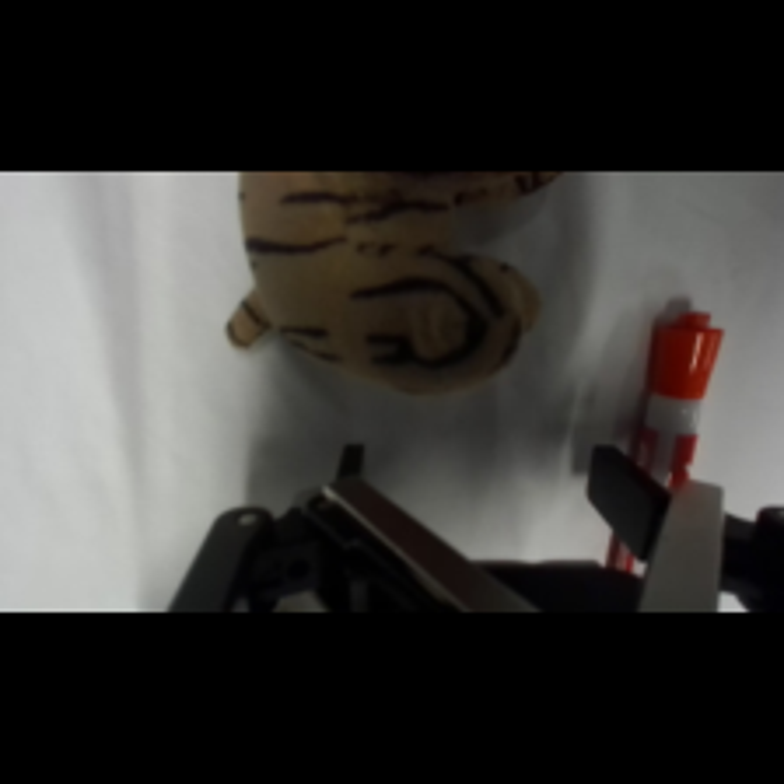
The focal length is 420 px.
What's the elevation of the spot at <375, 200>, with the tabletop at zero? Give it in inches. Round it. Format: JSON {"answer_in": 2}
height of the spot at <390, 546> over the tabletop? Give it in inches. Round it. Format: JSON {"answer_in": 3}
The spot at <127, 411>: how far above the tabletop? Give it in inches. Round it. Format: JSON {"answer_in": 0}
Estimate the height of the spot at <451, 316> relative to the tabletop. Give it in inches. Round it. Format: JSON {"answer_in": 3}
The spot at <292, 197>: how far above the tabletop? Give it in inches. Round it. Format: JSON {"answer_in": 2}
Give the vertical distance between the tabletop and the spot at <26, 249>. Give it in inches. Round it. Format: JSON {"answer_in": 0}
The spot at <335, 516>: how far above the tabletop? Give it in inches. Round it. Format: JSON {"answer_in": 2}
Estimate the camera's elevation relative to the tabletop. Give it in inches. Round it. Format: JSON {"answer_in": 6}
